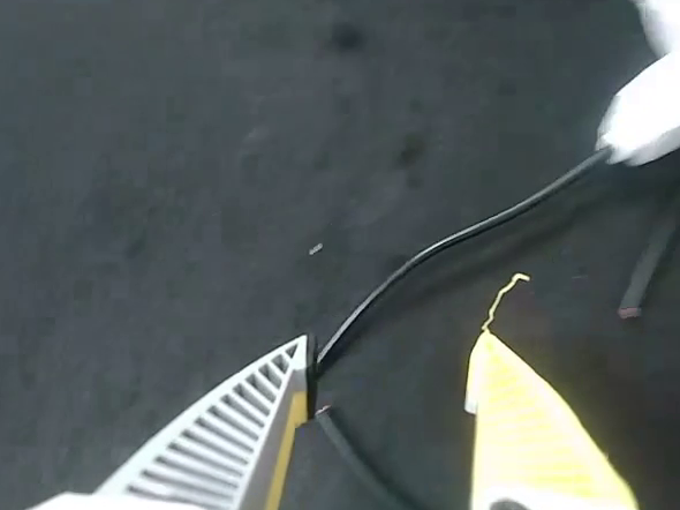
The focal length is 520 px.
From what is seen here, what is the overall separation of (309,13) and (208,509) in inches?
7.67

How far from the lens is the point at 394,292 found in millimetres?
178

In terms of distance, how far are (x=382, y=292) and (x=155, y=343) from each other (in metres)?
0.084

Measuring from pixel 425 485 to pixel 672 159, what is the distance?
5.18 inches

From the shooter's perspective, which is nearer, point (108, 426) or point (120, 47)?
point (108, 426)

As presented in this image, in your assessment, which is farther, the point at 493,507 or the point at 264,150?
the point at 264,150

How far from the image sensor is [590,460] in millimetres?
83

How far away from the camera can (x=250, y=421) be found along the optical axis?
96 millimetres

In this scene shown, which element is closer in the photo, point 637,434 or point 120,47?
point 637,434

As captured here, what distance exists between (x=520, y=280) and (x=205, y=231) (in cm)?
11.4

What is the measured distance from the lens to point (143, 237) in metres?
0.202

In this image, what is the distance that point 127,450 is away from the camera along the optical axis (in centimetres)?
18.2

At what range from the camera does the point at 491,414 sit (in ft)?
0.319

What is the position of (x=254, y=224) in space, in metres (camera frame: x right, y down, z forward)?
(-0.032, -0.011, 0.195)

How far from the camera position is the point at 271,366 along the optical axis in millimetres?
111

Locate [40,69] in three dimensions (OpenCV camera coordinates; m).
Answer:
(-0.133, -0.083, 0.234)

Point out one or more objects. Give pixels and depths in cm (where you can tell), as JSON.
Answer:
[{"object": "black cord", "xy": [466, 232]}, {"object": "angled plug", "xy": [667, 100], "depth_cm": 15.5}]

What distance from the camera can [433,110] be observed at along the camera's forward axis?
193mm
